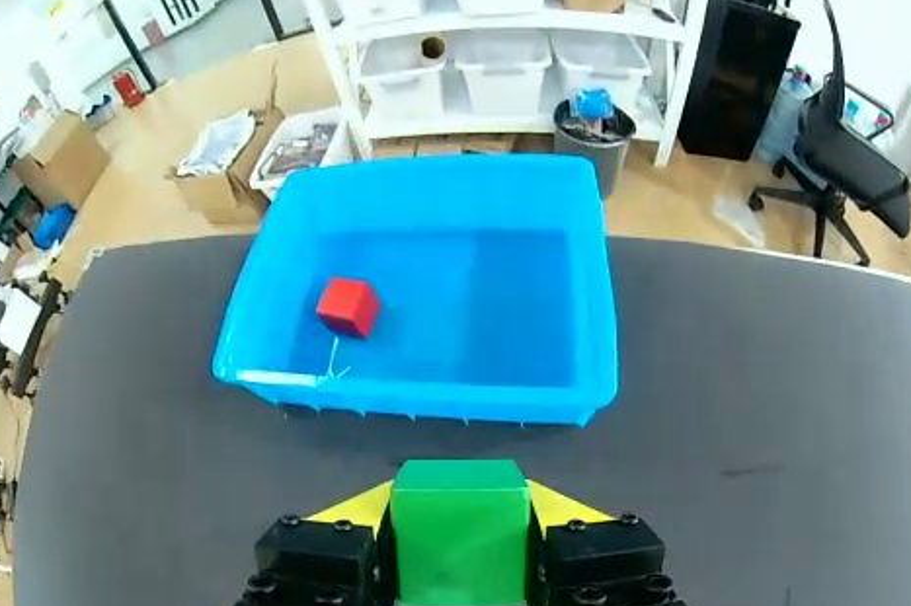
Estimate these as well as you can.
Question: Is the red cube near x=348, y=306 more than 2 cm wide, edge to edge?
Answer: yep

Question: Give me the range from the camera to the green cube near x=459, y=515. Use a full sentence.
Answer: From the lens, the green cube near x=459, y=515 is about 91 mm away.

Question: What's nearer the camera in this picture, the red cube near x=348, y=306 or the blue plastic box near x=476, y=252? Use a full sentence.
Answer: Measured from the camera, the closer of the red cube near x=348, y=306 and the blue plastic box near x=476, y=252 is the red cube.

